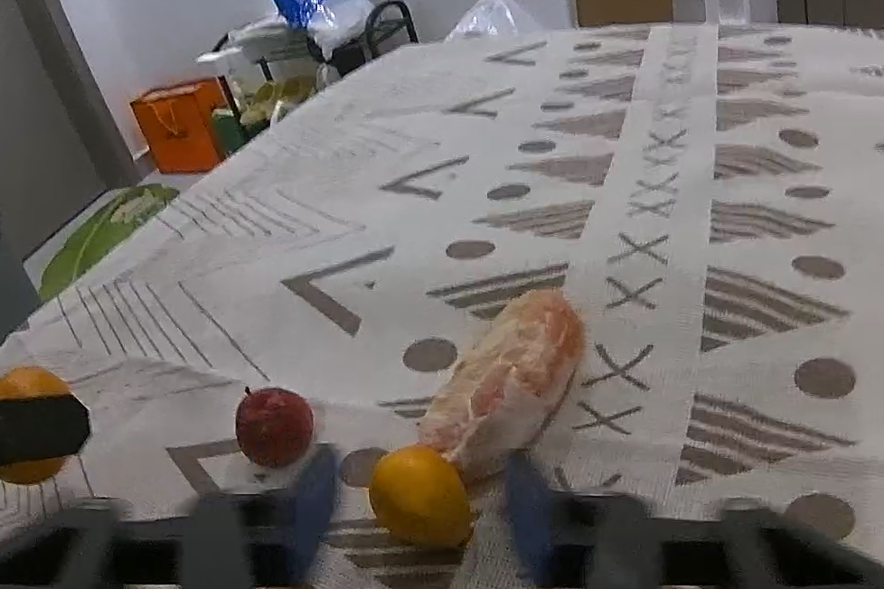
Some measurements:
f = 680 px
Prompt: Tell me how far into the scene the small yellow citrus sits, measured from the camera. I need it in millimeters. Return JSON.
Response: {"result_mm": 156}

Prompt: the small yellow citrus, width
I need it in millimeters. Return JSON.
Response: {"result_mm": 25}

